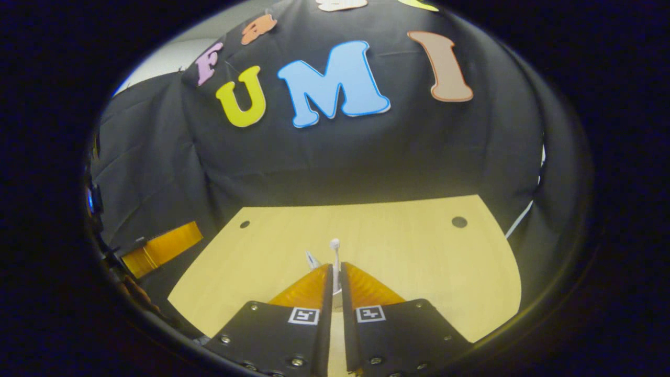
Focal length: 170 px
### Judge whether the pale wooden bench seen at [419, 251] lies more than 60 centimetres away from the camera. (Y/N)
N

### what is distance between the pale wooden bench seen at [419, 251] and the surface at [442, 109]
Answer in centimetres. No need to be exact. Tell me briefly.
~46 centimetres

### Which is closer to where the photo was taken from, the surface at [208, 179] or the surface at [364, 207]? Tell me briefly.
Should be the surface at [364, 207].

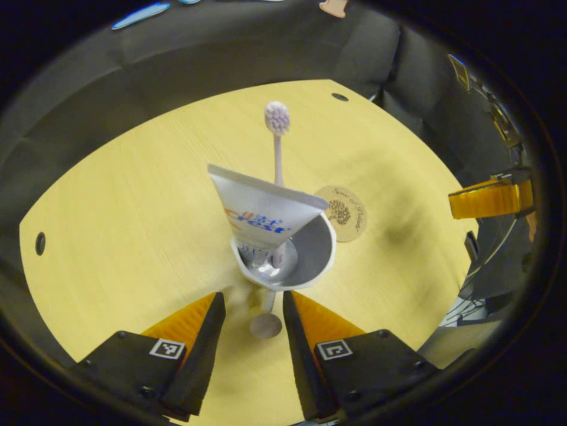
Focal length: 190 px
### Judge whether the surface at [342, 325] lies more than 6.6 centimetres away from the camera. (Y/N)
Y

### what is distance between the round coaster seen at [348, 213] and the surface at [149, 110]
Answer in centimetres. No need to be exact. Tell me briefly.
~51 centimetres

### Which is closer to where the photo was taken from, the round coaster seen at [348, 213] or the surface at [222, 338]? Tell me briefly.
Should be the surface at [222, 338].

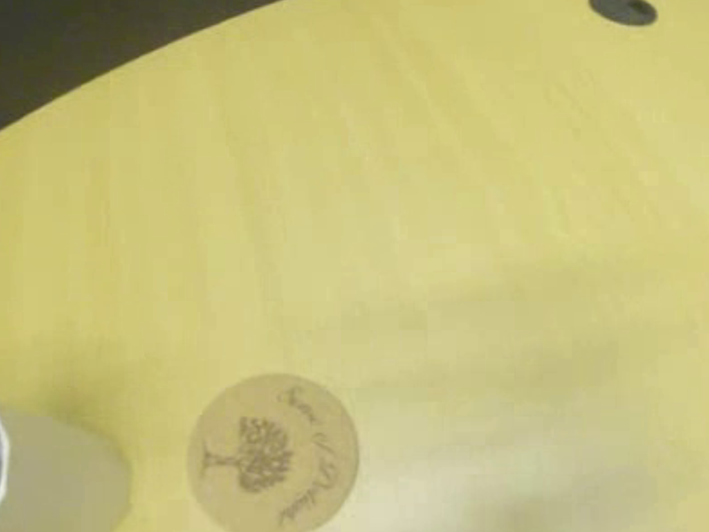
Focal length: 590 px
### Judge whether the surface at [76, 285] lies more than 82 centimetres away from the camera. (Y/N)
N

### what is distance between the coaster seen at [275, 455] and the cup seen at [36, 480]
Answer in centimetres. No need to be exact. Tell me briefly.
~12 centimetres

### Which is closer to where the photo was taken from, the cup seen at [36, 480] or the coaster seen at [275, 455]? Tell me briefly.
Should be the cup.

